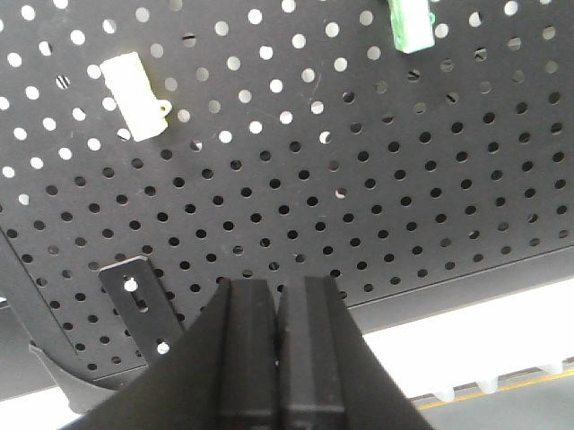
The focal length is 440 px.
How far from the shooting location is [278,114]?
214mm

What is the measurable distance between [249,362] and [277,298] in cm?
17.8

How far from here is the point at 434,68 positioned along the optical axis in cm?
20.9

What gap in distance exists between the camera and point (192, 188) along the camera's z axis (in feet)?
0.747

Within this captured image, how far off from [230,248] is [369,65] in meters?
0.118

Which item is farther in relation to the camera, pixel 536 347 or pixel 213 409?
pixel 536 347

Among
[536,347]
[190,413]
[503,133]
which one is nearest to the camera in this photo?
[190,413]

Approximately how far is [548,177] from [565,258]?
2.12 inches

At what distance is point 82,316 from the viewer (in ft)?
0.839

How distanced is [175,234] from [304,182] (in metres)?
0.075

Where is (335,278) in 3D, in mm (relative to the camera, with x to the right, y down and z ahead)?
(33, 47, 253)

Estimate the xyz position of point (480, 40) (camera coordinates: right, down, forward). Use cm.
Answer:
(9.3, -7.2, 20.5)

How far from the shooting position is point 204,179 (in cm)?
22.6

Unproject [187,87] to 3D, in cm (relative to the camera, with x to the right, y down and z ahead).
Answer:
(-4.3, -5.1, 20.8)

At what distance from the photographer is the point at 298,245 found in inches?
9.55

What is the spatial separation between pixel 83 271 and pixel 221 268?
0.248 feet

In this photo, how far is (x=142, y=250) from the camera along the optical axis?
0.790 feet

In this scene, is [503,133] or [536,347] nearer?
[503,133]

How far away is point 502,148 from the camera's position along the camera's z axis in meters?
0.225

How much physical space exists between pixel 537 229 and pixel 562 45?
97 millimetres

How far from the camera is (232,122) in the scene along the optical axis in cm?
21.5

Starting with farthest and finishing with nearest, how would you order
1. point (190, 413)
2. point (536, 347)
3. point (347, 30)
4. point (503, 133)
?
point (536, 347), point (503, 133), point (347, 30), point (190, 413)
